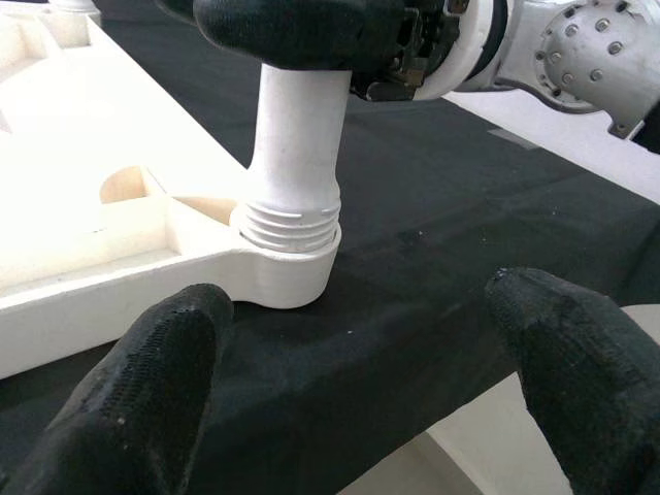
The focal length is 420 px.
<question>dist the spot at pixel 427,295 to the threaded socket seen at 288,276?</question>
<answer>The distance is about 3.6 inches.</answer>
<question>Guess how far the threaded socket seen at 288,276 is from the lens.</question>
<answer>8.3 inches or so.</answer>
<question>From this vantage point, how far off is the spot at pixel 517,202?</question>
<answer>It's about 15.3 inches away.</answer>
<question>What's the depth to the spot at pixel 503,121?</question>
<answer>24.5 inches from the camera.</answer>
